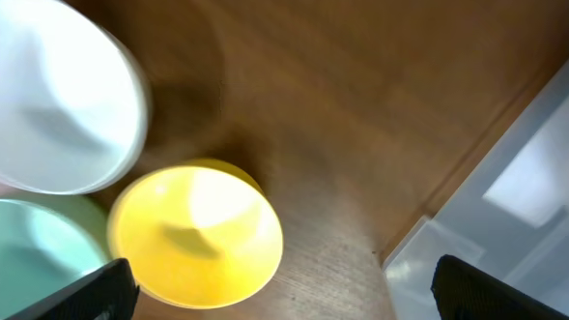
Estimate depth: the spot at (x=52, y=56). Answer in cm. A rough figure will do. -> 22
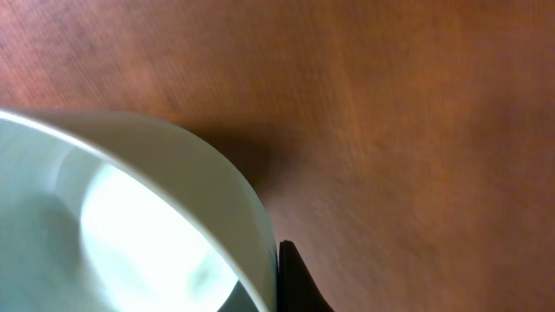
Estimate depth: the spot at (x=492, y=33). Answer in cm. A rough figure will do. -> 11
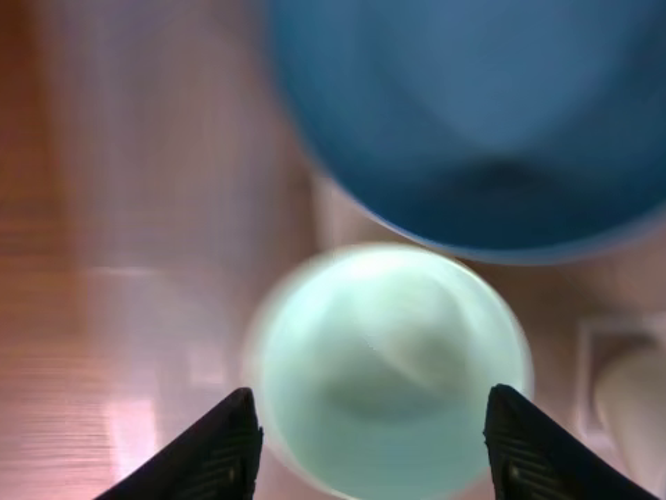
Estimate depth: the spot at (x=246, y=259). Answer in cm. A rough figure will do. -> 27
